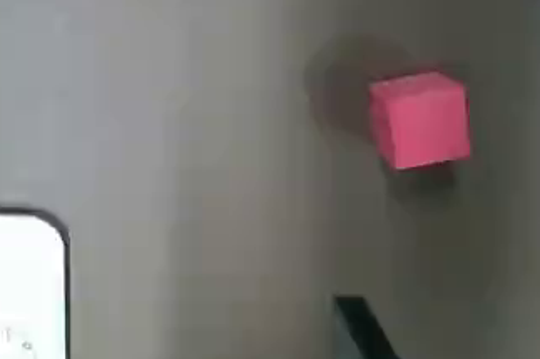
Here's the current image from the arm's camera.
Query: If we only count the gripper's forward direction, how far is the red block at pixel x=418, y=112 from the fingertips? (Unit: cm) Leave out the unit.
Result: 36.4
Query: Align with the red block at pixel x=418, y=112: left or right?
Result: right
